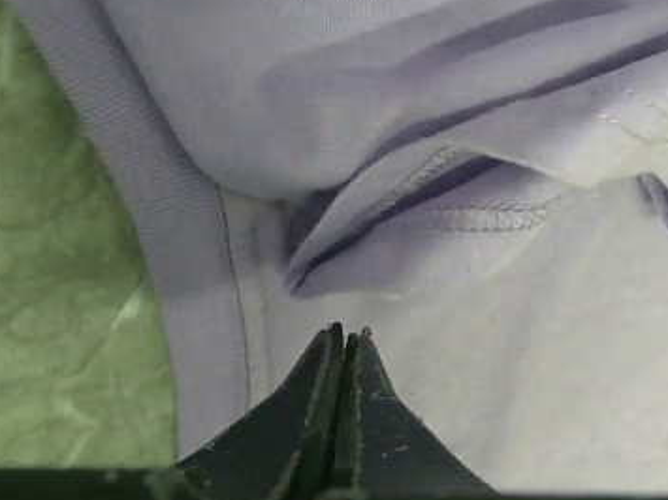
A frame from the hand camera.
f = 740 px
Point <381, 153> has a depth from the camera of 154 mm.
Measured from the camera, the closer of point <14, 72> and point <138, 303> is point <14, 72>.
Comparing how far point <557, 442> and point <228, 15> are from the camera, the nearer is point <228, 15>.
